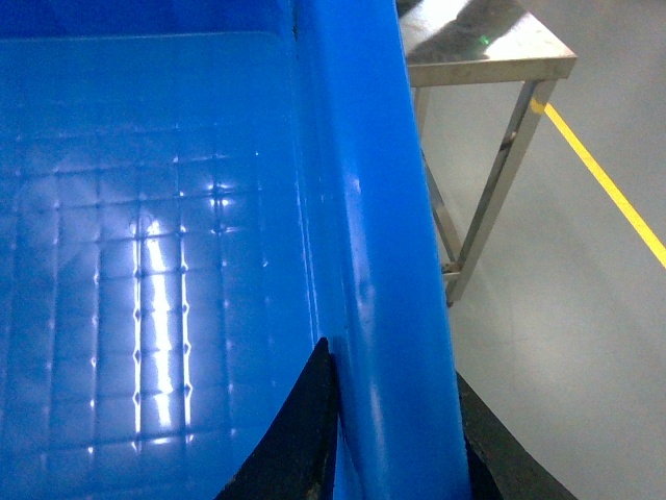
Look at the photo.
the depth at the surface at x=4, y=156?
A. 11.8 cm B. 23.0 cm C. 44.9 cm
B
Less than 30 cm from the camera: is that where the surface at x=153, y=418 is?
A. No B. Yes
B
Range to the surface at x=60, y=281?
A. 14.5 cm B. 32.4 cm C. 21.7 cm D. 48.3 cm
C
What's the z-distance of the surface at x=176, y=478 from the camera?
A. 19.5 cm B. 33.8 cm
A
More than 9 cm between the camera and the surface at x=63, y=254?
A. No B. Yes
B
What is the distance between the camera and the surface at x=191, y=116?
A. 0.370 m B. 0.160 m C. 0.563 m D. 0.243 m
D
